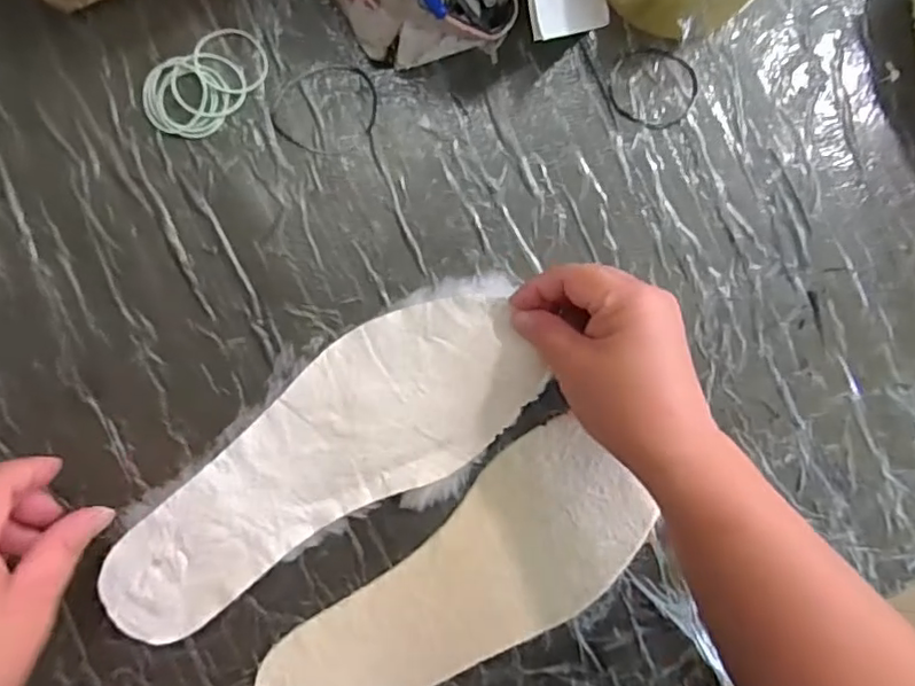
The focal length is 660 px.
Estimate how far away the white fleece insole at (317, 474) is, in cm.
37.4
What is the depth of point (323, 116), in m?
0.399
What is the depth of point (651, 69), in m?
0.408
